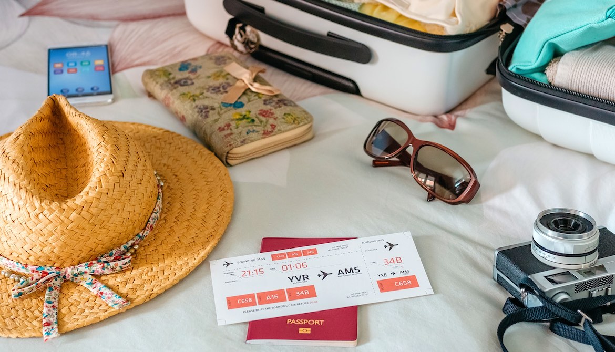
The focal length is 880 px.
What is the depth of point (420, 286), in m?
0.849
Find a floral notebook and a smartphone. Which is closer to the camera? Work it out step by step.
Floral notebook: pixel (227, 118), depth ≈ 102.2 cm
Smartphone: pixel (80, 73), depth ≈ 113.3 cm
Depths: 102.2 < 113.3
Closer to the camera: floral notebook
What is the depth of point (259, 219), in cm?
92.5
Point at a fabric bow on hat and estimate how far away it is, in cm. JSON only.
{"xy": [75, 276], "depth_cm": 83.6}
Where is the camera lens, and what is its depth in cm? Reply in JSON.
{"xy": [565, 239], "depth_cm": 80.0}
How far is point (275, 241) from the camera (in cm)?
89.6
